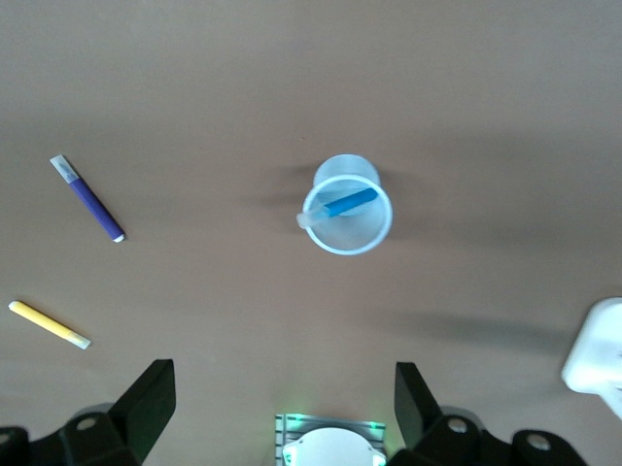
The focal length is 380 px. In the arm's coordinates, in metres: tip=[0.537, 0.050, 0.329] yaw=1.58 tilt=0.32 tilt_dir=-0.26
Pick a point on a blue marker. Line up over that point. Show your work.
Blue marker: at (307, 218)
Going straight down, the gripper lands at: (320, 194)
Offset right in the picture ≈ -0.012 m
Offset up in the picture ≈ -0.024 m
Picture right, in the arm's axes = (cos(yaw), sin(yaw)) = (cos(1.58), sin(1.58)) = (-0.009, 1.000)
Picture up, in the arm's axes = (-sin(yaw), cos(yaw)) = (-1.000, -0.009)
Move = offset right × picture right + offset up × picture up = -0.012 × (-0.009, 1.000) + (-0.024) × (-1.000, -0.009) = (0.024, -0.012) m
New position = tip + move = (0.537, 0.050) + (0.024, -0.012) = (0.561, 0.038) m
Length of the move = √(0.024² + (-0.012)²) = 0.027 m
Lined up already (within 0.02 m)? 0.027 ≥ 0.02, so no
